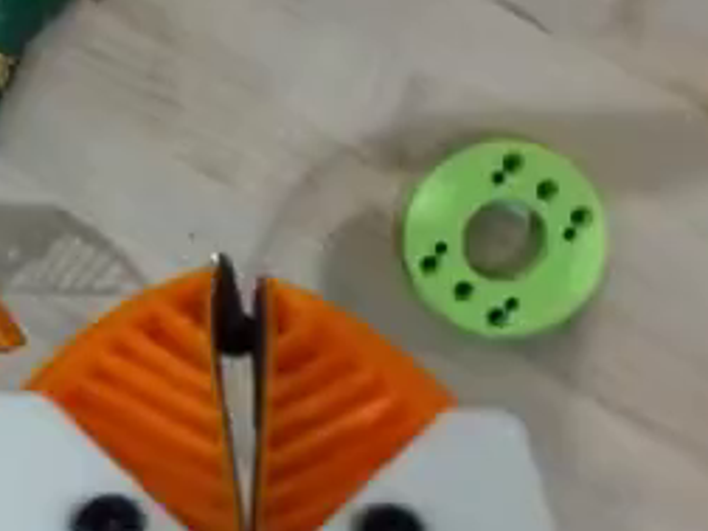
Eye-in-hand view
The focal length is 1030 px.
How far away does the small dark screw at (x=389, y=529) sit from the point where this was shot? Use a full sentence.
Measured from the camera, the small dark screw at (x=389, y=529) is 12.1 centimeters away.

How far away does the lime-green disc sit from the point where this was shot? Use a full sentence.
Measured from the camera, the lime-green disc is 46.4 centimeters away.

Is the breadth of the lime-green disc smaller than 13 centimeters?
yes

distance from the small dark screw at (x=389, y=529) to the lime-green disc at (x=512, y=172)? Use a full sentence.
The distance separating the small dark screw at (x=389, y=529) and the lime-green disc at (x=512, y=172) is roughly 36.7 centimeters.

